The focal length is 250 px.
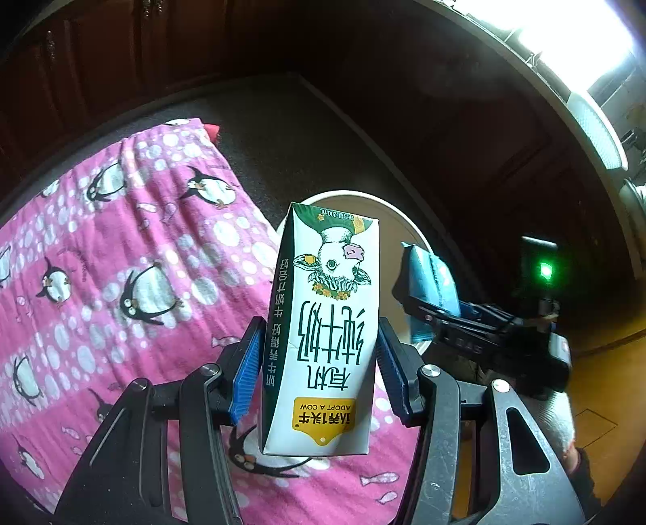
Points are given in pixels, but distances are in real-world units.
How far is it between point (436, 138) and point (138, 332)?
1.03 meters

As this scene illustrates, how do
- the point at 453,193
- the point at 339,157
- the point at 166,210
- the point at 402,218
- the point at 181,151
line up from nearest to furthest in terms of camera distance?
the point at 166,210, the point at 181,151, the point at 402,218, the point at 453,193, the point at 339,157

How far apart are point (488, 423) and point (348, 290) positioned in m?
0.08

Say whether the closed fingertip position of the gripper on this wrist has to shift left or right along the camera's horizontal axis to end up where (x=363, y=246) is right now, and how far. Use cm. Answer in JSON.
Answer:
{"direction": "right", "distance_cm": 2.1}

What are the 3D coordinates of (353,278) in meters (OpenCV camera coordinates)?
(0.015, 0.006, 0.111)

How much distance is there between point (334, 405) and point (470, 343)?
126 millimetres

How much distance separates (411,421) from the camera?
0.06 meters

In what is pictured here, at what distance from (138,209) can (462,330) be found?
29.0cm

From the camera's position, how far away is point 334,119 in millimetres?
1117

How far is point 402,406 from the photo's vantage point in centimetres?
6.7

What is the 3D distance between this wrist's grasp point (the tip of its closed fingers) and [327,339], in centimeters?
3.3

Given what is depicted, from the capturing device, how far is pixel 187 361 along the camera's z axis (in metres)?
0.15

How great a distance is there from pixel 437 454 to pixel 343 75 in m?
1.31

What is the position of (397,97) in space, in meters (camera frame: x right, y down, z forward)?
(0.318, -0.683, 0.819)

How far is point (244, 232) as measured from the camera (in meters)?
0.20

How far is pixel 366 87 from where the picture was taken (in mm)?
895

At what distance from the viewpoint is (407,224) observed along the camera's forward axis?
38.3 cm

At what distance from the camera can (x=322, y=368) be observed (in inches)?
3.70

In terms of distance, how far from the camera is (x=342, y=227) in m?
0.12

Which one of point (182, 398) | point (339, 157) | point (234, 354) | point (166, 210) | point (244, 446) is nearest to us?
point (182, 398)

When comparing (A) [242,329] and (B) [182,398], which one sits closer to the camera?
(B) [182,398]

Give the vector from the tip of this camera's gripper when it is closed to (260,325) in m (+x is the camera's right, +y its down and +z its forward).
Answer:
(-0.027, -0.007, -0.023)

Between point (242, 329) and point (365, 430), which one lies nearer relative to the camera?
point (365, 430)

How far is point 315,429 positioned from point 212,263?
0.470ft

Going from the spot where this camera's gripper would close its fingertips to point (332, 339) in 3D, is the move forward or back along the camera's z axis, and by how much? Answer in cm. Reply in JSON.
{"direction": "back", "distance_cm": 3.2}

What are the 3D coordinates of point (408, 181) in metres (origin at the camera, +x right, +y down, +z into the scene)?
(0.397, -0.371, 1.026)

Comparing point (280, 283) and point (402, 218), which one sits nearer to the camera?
point (280, 283)
